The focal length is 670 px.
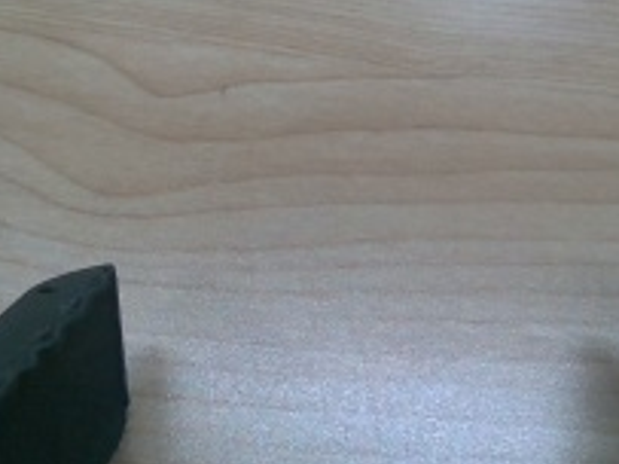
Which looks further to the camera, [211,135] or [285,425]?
[211,135]

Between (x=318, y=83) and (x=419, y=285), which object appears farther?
(x=318, y=83)

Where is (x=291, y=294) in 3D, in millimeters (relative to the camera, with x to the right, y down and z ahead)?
(-3, 11, 114)

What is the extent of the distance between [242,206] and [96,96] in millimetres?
41

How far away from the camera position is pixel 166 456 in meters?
0.101

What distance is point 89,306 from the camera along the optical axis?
81 mm

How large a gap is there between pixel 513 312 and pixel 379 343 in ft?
0.079

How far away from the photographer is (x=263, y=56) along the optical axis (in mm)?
142

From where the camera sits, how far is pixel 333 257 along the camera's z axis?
0.118m

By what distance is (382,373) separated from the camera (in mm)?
107

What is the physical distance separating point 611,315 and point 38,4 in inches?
5.34

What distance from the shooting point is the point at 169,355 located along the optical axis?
0.109 m

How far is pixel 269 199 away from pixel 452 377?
4.6cm

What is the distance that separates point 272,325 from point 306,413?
0.016 metres

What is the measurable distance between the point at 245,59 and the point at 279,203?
3.7cm

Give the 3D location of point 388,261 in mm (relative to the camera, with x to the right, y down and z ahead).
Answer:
(14, 5, 118)

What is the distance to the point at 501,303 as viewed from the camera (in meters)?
0.114

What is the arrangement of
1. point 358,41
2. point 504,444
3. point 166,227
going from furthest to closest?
point 358,41 → point 166,227 → point 504,444

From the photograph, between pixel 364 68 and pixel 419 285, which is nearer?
pixel 419 285

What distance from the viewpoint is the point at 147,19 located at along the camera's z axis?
0.148 metres

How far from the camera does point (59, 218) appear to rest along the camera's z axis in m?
0.122

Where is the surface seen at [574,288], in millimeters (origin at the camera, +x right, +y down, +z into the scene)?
(47, 10, 115)

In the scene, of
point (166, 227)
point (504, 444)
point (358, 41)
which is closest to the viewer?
point (504, 444)
